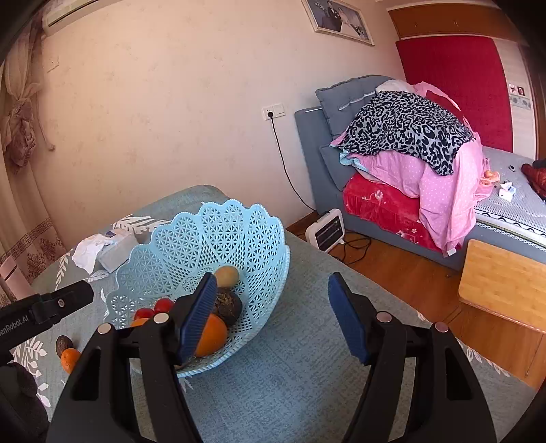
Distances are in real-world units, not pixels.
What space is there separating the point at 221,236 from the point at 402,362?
0.25 m

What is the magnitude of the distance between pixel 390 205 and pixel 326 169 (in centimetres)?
53.1

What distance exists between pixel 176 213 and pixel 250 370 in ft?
1.39

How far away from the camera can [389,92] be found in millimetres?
1142

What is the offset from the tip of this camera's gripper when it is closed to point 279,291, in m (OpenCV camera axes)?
(0.005, 0.009, 0.007)

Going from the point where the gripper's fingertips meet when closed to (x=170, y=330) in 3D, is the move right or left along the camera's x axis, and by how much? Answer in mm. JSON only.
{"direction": "left", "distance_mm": 40}

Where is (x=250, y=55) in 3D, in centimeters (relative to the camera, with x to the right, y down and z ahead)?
(-13.3, -111.8, 106.0)

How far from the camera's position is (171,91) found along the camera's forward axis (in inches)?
35.48

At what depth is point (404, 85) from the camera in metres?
1.40

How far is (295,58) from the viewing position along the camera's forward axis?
48.34 inches

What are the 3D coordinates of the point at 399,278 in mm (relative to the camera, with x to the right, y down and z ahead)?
(708, 300, 971)

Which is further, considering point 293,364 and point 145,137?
point 145,137

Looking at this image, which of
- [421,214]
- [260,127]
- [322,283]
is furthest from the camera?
[260,127]

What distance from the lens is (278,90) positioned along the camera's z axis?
124.4cm

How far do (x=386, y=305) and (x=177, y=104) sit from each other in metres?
1.25

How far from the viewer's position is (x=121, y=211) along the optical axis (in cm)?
94.1

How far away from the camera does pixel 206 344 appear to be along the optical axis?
139mm

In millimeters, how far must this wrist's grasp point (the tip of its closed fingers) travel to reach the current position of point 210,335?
70

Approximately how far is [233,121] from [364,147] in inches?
32.22

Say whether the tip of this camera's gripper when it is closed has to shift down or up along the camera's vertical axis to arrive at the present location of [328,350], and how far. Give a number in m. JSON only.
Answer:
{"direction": "down", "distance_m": 0.060}

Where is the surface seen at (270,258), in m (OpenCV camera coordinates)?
(-0.001, 0.035, 0.206)

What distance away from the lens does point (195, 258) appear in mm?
267

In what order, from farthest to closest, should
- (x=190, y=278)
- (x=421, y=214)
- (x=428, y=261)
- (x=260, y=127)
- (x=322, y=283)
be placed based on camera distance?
(x=260, y=127)
(x=428, y=261)
(x=421, y=214)
(x=190, y=278)
(x=322, y=283)

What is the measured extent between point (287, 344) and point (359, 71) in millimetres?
2396

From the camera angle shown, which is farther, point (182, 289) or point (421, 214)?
point (421, 214)

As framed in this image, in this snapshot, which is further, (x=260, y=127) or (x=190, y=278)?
(x=260, y=127)

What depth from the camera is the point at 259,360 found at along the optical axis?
0.14 meters
